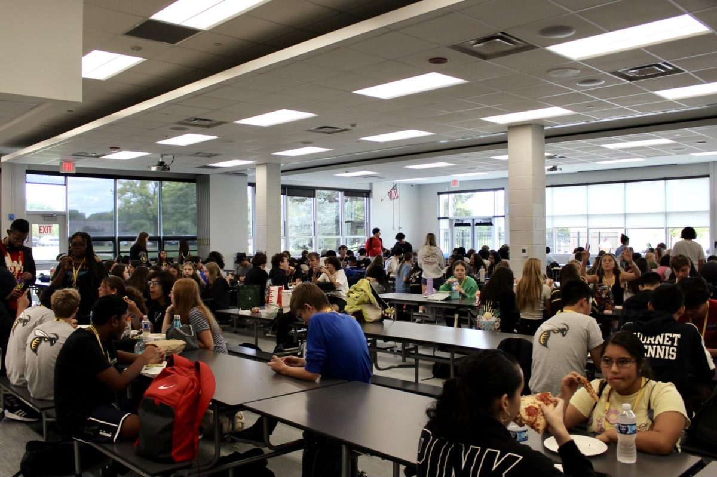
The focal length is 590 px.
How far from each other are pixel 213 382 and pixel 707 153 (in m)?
14.0

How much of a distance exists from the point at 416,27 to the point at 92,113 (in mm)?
6747

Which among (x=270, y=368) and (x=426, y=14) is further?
(x=426, y=14)

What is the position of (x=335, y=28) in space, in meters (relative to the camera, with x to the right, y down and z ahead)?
(-0.23, -2.14, 6.01)

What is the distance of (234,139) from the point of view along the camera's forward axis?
34.7 ft

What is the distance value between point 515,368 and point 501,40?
4.35 meters

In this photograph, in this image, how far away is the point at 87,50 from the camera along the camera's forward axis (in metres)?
6.21

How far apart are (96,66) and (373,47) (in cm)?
354

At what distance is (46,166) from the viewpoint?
13.9m

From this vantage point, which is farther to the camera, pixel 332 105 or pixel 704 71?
pixel 332 105

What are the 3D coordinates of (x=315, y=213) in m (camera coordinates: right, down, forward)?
(-1.48, -0.86, 20.16)

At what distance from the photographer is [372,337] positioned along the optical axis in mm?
5461

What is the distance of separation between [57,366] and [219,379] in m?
0.89

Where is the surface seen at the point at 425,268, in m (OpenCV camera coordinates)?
(1.08, 0.49, 9.56)

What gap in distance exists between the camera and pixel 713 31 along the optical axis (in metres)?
5.21

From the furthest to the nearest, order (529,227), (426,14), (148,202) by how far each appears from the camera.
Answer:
1. (148,202)
2. (529,227)
3. (426,14)

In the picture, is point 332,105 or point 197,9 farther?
point 332,105

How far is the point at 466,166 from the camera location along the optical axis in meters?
15.5

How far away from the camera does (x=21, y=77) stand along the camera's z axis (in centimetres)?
342

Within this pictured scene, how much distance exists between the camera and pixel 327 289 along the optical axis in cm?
837

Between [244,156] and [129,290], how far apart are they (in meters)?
7.82

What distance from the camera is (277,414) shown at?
2.78 metres

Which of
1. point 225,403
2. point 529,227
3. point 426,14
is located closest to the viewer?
point 225,403
